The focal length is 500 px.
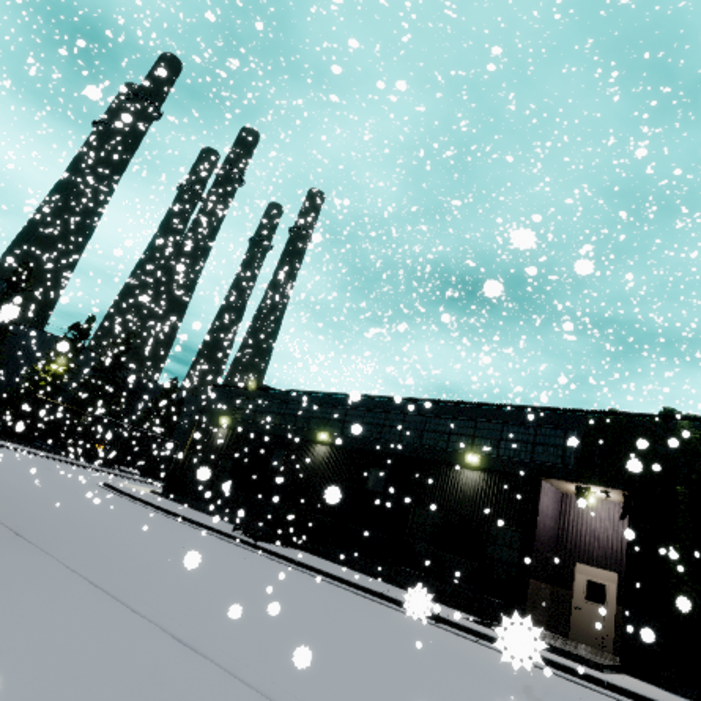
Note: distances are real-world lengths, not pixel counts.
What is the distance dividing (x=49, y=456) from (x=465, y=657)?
44708mm

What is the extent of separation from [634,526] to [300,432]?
17.3m

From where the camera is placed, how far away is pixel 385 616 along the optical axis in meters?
14.7

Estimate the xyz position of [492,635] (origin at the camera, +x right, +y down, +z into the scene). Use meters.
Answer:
(4.09, 8.07, 15.00)

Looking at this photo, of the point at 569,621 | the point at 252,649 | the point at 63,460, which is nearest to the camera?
the point at 252,649

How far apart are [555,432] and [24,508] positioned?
17688 mm

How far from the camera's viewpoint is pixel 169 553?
14.3 meters

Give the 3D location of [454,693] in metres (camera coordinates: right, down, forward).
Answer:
(1.72, 5.55, 8.68)

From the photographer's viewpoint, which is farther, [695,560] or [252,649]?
[695,560]

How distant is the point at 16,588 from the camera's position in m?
6.35

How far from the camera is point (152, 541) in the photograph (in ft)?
51.6

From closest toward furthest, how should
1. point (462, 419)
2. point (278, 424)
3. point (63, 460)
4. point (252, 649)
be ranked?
point (252, 649), point (462, 419), point (278, 424), point (63, 460)

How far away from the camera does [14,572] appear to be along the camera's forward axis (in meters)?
6.99

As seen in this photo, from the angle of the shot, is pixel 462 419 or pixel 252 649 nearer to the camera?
pixel 252 649

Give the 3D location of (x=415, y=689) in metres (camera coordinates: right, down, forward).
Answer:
(1.03, 5.20, 8.28)

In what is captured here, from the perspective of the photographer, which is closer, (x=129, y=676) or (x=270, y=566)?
(x=129, y=676)

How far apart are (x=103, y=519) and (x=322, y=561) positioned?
945cm

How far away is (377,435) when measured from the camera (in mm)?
25462

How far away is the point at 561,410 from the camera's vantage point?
1959 cm

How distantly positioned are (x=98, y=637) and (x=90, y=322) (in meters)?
66.0

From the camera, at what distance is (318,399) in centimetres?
2914

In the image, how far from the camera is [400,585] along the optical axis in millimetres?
21256

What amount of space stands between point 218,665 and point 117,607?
1.88 m
